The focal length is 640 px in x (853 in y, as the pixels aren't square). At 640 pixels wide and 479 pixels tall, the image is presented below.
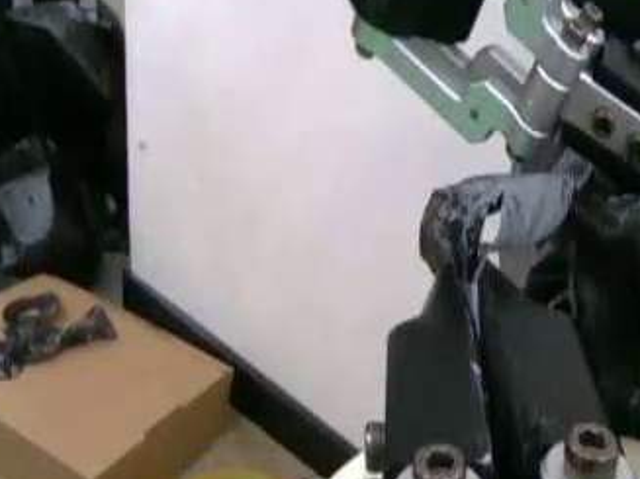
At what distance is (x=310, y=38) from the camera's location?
603 mm

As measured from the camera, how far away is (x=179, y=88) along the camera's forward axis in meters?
0.762

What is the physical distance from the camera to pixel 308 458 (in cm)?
68.7

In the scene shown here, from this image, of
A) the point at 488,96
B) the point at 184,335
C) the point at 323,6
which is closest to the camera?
the point at 488,96

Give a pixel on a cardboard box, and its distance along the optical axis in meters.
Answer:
(55,386), 0.676 meters

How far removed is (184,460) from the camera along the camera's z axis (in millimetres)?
681

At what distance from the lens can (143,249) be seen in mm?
875

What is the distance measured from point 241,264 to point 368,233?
195 mm

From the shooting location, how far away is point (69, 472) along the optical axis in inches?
23.25

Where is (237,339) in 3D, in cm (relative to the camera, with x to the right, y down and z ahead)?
(-9.4, 8.8, 75.7)

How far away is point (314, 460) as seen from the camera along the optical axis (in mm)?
684

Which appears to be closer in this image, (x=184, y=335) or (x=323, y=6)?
(x=323, y=6)

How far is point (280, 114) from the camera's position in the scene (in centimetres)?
64.6

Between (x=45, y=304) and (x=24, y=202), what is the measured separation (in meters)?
0.121

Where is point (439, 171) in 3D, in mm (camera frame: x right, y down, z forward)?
(99, -42, 522)

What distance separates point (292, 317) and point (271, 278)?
0.137 feet

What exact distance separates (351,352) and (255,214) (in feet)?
0.522

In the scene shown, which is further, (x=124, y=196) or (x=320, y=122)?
(x=124, y=196)
